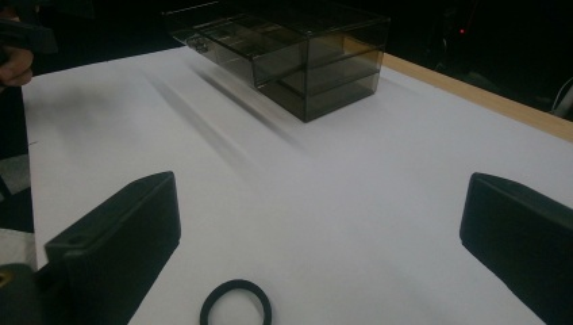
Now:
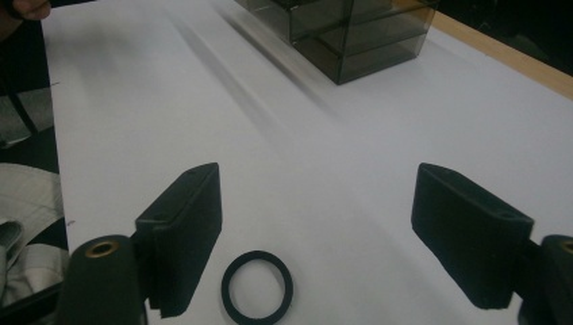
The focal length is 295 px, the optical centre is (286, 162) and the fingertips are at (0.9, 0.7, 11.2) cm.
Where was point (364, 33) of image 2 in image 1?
[322, 75]
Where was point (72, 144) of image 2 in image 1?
[49, 197]
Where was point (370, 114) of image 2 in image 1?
[337, 145]
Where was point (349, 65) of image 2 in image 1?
[313, 104]
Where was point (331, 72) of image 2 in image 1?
[298, 112]
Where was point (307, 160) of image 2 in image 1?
[280, 192]
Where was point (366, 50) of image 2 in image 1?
[327, 90]
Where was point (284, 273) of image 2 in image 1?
[262, 300]
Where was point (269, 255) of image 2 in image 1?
[248, 283]
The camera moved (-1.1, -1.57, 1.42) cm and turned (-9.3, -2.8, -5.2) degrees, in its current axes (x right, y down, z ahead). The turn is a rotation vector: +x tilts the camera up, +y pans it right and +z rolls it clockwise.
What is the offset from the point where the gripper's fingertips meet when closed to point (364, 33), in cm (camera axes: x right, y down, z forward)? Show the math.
Same point in image 1: (322, 75)
Lens distortion: small
With the camera's turn undone = (322, 75) rotated by (9.3, 2.8, 5.2) degrees = (350, 24)
Disparity in x = 350 - 364 = -14 px
Pixels from centre = 350 - 286 = 64 px
Depth = (focal length * move right - pixels from centre * move ahead) / disparity = (295 * (-1.1) - 64 * 1.42) / (-14) = (-324.5 - 90.88) / (-14) = -415.38 / (-14) = 29.7 cm
Right of the camera = (x - centre x) * depth / focal length = (364 - 286) * 29.7 / 295 = 7.9 cm
Down from the camera = (y - centre y) * depth / focal length = (33 - 162) * 29.7 / 295 = -13.0 cm
Offset = (right, down, depth) - fingertips = (7.9, -13.0, 29.7) - (0.9, 0.7, 11.2) = (7.0, -13.7, 18.5) cm
Is that point where the fingertips would close? no
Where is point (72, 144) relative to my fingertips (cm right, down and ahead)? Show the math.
Same point in image 1: (49, 197)
Lens distortion: small, but the shift is too small to rely on once the turn is undone
Depth: about 26.5 cm
Right of the camera: about -19.4 cm
Down from the camera: about -1.6 cm
Offset = (right, down, depth) - fingertips = (-19.4, -1.6, 26.5) - (0.9, 0.7, 11.2) = (-20.3, -2.3, 15.3) cm
Is that point where the fingertips would close? no
